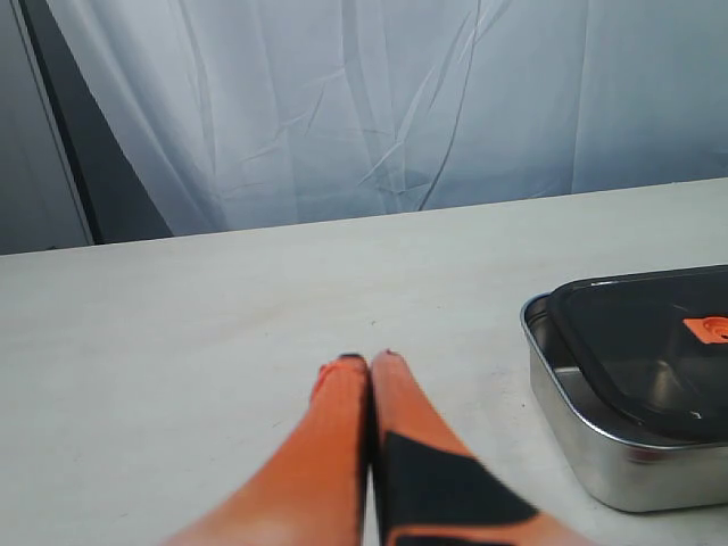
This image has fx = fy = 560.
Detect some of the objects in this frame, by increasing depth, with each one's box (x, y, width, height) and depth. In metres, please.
silver metal container: [521, 295, 207, 217]; 0.293 m
black plastic lid: [547, 266, 181, 174]; 0.393 m
white curtain: [49, 0, 679, 234]; 0.729 m

